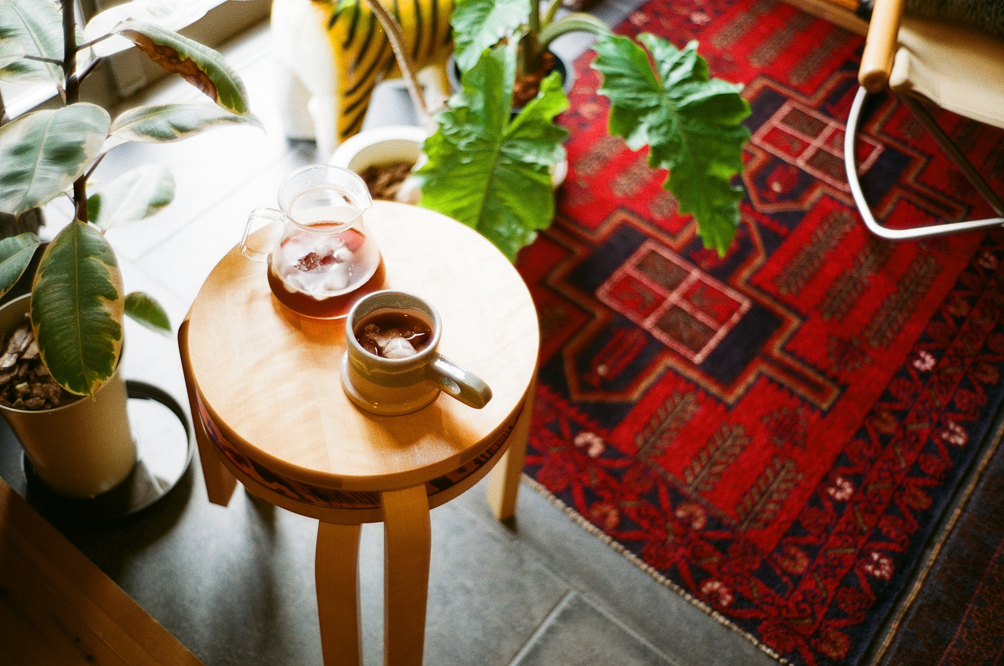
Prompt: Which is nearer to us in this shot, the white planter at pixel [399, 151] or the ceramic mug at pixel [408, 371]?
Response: the ceramic mug

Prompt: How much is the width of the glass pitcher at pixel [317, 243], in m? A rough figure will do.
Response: around 0.13m

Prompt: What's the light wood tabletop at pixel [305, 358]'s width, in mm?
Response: around 336mm

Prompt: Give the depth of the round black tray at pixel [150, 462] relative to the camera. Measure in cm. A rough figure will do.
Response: around 149cm

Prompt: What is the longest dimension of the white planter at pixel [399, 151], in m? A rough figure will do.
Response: around 0.33m

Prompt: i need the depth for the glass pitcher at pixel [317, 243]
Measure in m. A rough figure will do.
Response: around 1.11m

